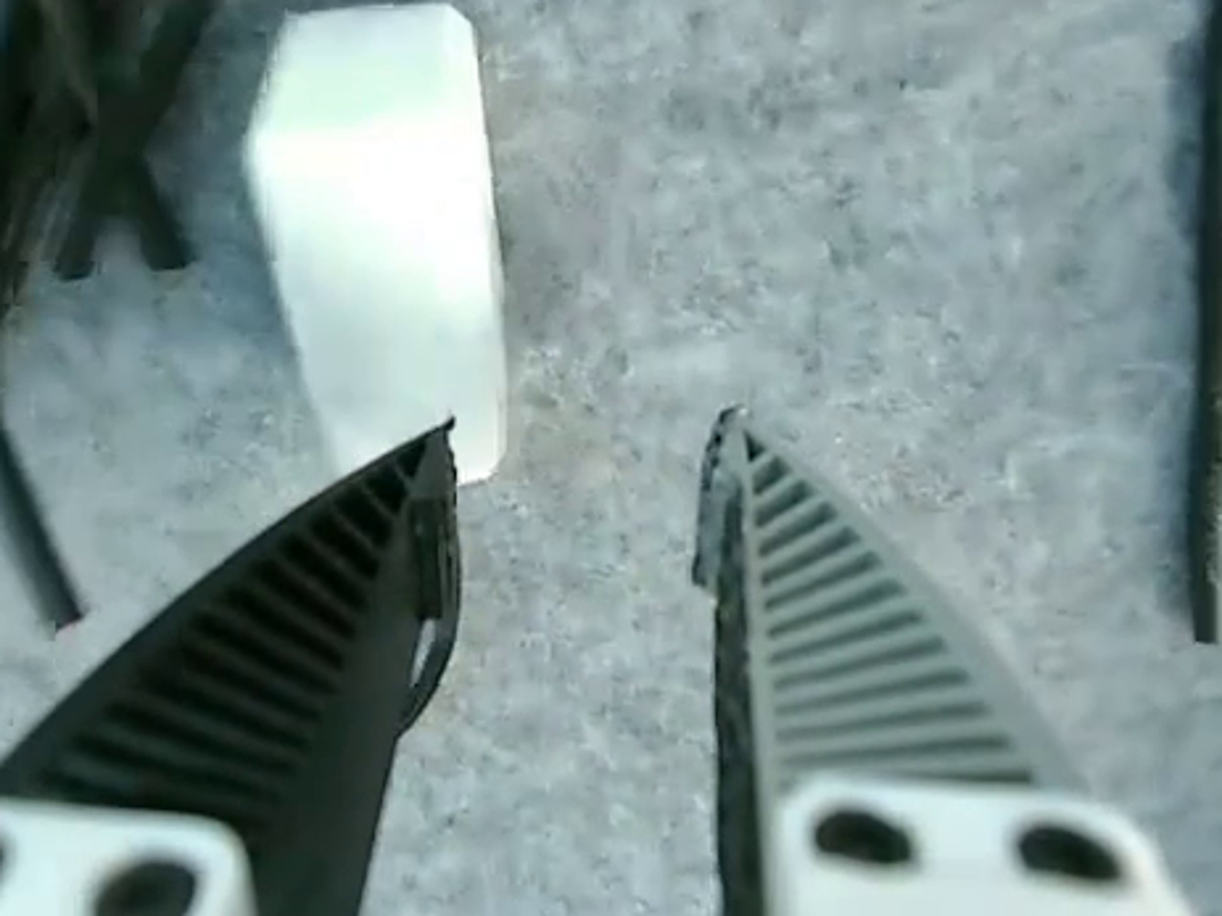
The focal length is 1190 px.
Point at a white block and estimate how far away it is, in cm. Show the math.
Pixel: (376, 225)
Edge pixels: (269, 259), (497, 235)
Apparent size = sqrt((497 - 269)**2 + (259 - 235)**2) = 229 px
Real size ~ 3.0 cm
Distance = focal length * real size / apparent size = 1190 * 3.0 / 229 = 15.6 cm
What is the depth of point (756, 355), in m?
0.187
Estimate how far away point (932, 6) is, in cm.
16.5
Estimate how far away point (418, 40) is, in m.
0.154
